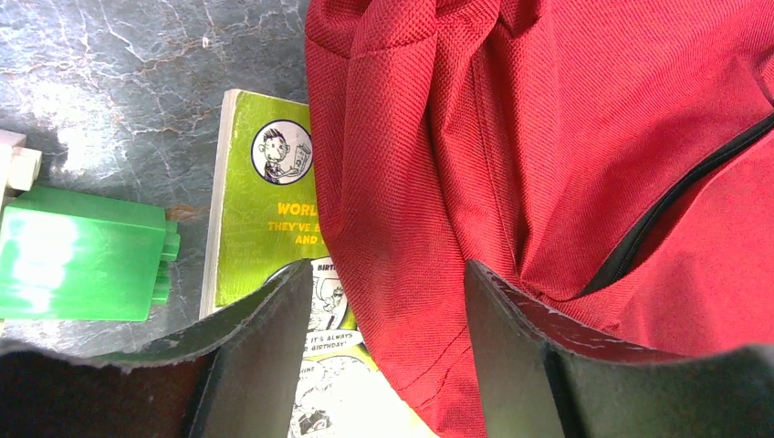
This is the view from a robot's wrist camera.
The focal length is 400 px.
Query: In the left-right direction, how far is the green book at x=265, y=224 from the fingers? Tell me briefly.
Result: I'd say 44 mm to the left.
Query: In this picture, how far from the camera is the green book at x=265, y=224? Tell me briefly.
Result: Around 143 mm.
